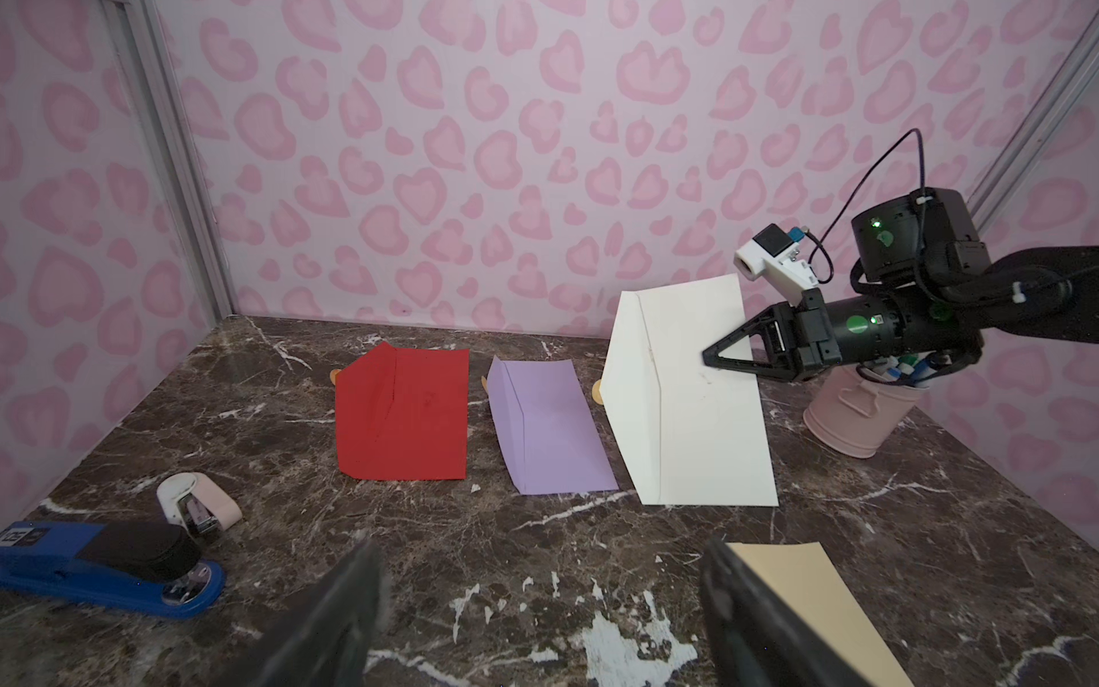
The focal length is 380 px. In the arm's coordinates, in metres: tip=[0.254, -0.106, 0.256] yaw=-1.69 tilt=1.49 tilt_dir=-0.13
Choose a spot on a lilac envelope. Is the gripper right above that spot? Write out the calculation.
Lilac envelope: at (555, 456)
Going straight down, the gripper lands: below the image
Error right in the image ≈ 0.066 m
Error up in the image ≈ 0.258 m
Image right, in the arm's axes = (cos(yaw), sin(yaw)) = (cos(-1.69), sin(-1.69)) = (-0.119, -0.993)
Image up, in the arm's axes = (-sin(yaw), cos(yaw)) = (0.993, -0.119)
Move = error right × image right + error up × image up = 0.066 × (-0.119, -0.993) + 0.258 × (0.993, -0.119) = (0.248, -0.096) m
New position = tip + move = (0.254, -0.106) + (0.248, -0.096) = (0.502, -0.202) m
Distance to move = √(0.248² + (-0.096)²) = 0.266 m
Lined up (within 0.02 m)? 0.266 ≥ 0.02, so no
